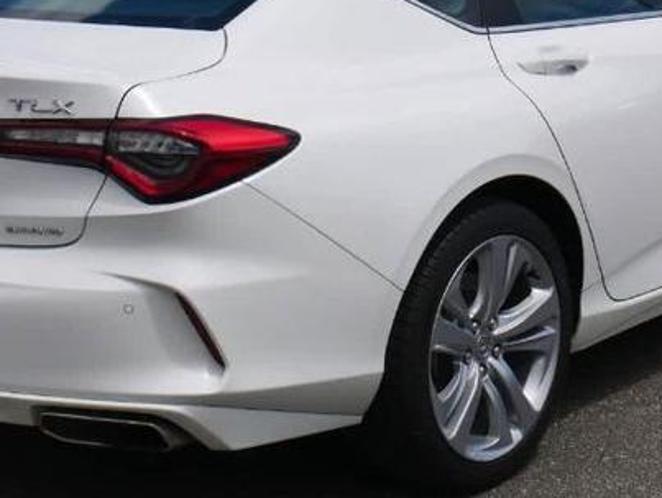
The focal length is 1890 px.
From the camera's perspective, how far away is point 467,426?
4555 mm

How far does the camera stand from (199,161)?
13.0ft

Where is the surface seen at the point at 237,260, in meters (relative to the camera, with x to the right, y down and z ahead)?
(-0.20, 0.02, 3.99)

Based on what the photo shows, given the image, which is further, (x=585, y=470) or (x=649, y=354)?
(x=649, y=354)

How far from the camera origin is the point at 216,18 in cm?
434

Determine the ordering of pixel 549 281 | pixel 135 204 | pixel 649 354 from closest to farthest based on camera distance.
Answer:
pixel 135 204 → pixel 549 281 → pixel 649 354

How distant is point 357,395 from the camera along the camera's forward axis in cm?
426

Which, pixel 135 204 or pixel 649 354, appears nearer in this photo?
pixel 135 204

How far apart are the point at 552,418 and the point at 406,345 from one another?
795mm

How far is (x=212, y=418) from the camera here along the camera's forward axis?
405 centimetres

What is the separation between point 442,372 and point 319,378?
476 millimetres

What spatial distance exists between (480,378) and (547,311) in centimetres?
30

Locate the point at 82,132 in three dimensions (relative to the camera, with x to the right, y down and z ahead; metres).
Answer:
(-0.52, -0.25, 4.00)

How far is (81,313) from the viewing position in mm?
3970

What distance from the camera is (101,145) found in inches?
157

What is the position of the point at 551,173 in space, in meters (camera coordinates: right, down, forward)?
(0.55, -0.19, 4.67)

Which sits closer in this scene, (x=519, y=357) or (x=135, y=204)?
(x=135, y=204)

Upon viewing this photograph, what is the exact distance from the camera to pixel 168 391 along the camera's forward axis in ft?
13.1

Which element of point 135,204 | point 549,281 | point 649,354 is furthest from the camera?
point 649,354

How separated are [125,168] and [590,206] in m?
1.41

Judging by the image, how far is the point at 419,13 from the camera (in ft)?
15.0

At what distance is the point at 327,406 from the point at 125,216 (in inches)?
25.8

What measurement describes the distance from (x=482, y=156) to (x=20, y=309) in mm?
1150
